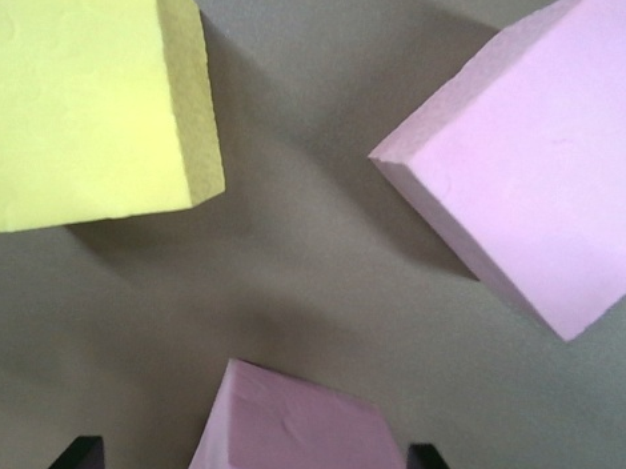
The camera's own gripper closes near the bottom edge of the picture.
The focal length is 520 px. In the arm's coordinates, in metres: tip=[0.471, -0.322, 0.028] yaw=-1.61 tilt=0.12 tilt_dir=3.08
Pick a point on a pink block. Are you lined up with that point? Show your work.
Pink block: pixel (556, 163)
Spot straight below the gripper: (256, 467)
Offset right in the image ≈ 0.075 m
Offset up in the image ≈ 0.093 m
Image right, in the arm's axes = (cos(yaw), sin(yaw)) = (cos(-1.61), sin(-1.61)) = (-0.039, -0.999)
Image up, in the arm's axes = (-sin(yaw), cos(yaw)) = (0.999, -0.039)
Move = offset right · image right + offset up · image up = 0.075 · (-0.039, -0.999) + 0.093 · (0.999, -0.039) = (0.090, -0.079) m
Goal = tip + move = (0.471, -0.322) + (0.090, -0.079) = (0.561, -0.401) m
Distance to move = √(0.090² + (-0.079)²) = 0.120 m
Lined up (within 0.02 m)? 0.120 ≥ 0.02, so no
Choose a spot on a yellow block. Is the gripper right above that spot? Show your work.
Yellow block: pixel (52, 67)
Spot straight below the gripper: (256, 467)
Offset right in the image ≈ -0.041 m
Offset up in the image ≈ 0.116 m
Image right, in the arm's axes = (cos(yaw), sin(yaw)) = (cos(-1.61), sin(-1.61)) = (-0.039, -0.999)
Image up, in the arm's axes = (-sin(yaw), cos(yaw)) = (0.999, -0.039)
Move = offset right · image right + offset up · image up = -0.041 · (-0.039, -0.999) + 0.116 · (0.999, -0.039) = (0.117, 0.036) m
Goal = tip + move = (0.471, -0.322) + (0.117, 0.036) = (0.588, -0.286) m
Distance to move = √(0.117² + 0.036²) = 0.122 m
Lined up (within 0.02 m)? 0.122 ≥ 0.02, so no
